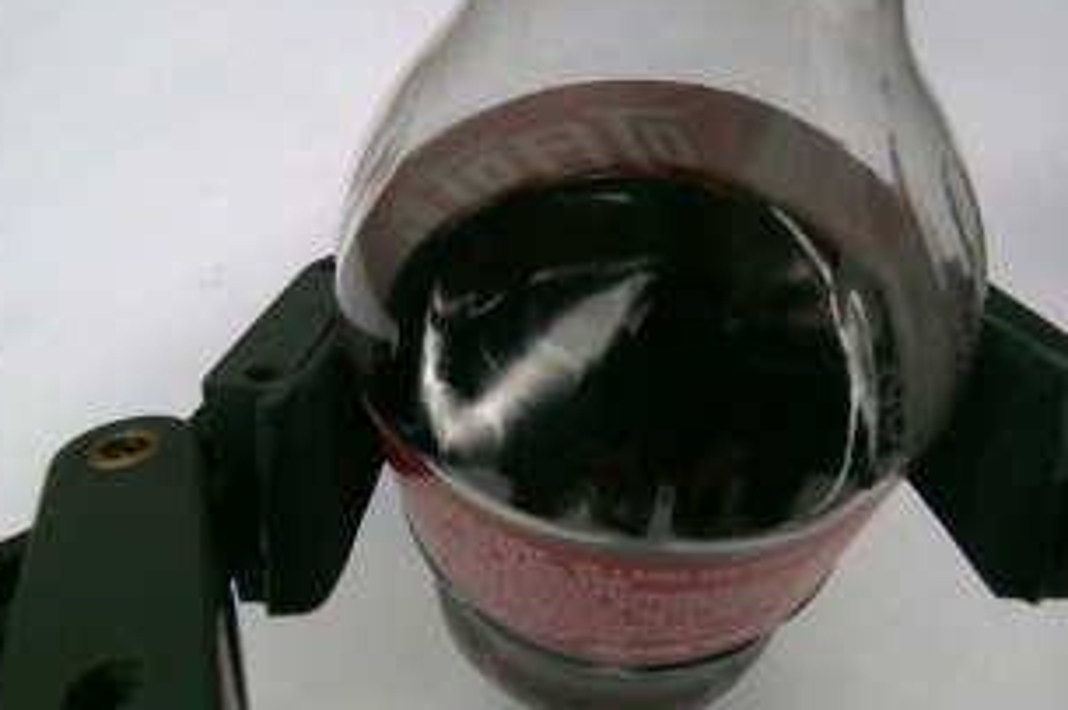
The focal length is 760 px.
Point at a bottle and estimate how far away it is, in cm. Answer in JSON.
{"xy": [663, 278], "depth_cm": 6.4}
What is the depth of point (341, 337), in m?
0.081
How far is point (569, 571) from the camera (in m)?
0.072
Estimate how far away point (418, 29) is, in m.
0.320
